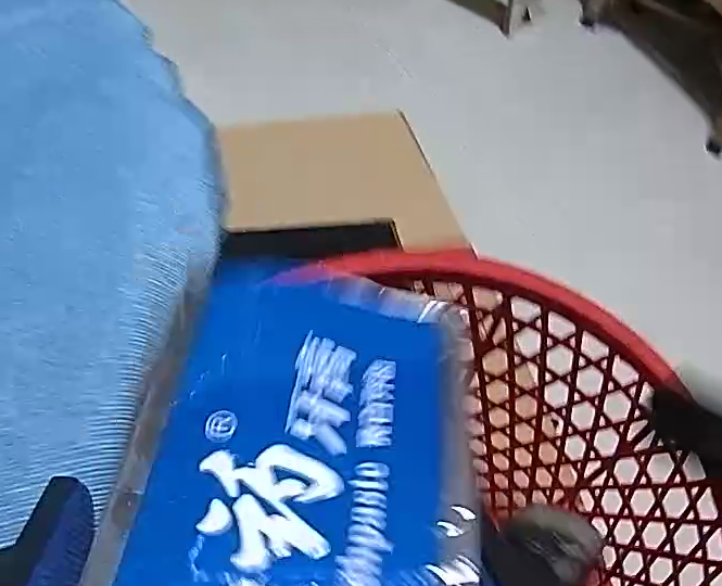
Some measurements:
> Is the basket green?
No, it isn't.
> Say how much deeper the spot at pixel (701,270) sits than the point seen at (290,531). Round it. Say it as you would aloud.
one hundred four centimetres
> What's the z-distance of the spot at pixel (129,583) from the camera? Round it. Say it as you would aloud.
eight centimetres
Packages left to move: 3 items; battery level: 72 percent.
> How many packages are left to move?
There are 3 items left to move.
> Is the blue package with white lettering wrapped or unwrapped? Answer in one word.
Wrapped
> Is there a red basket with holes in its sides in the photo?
Yes, there is.
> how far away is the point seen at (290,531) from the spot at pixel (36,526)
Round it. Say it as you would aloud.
four centimetres
